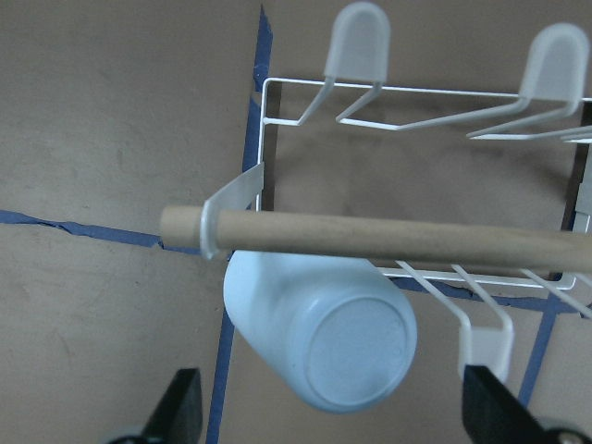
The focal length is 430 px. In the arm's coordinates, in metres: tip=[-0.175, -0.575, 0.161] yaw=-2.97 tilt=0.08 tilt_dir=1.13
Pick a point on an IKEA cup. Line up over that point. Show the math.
IKEA cup: pixel (324, 342)
Going straight down, the gripper lands at: (330, 380)
Gap right in the picture ≈ -0.002 m
Gap up in the picture ≈ 0.016 m
Picture right, in the arm's axes = (cos(yaw), sin(yaw)) = (cos(-2.97), sin(-2.97)) = (-0.985, -0.171)
Picture up, in the arm's axes = (-sin(yaw), cos(yaw)) = (0.171, -0.985)
Move = gap right × picture right + gap up × picture up = -0.002 × (-0.985, -0.171) + 0.016 × (0.171, -0.985) = (0.005, -0.015) m
New position = tip + move = (-0.175, -0.575) + (0.005, -0.015) = (-0.170, -0.590) m
Distance to move = √(0.005² + (-0.015)²) = 0.016 m
Lined up before moving (within 0.02 m)? 0.016 < 0.02, so yes
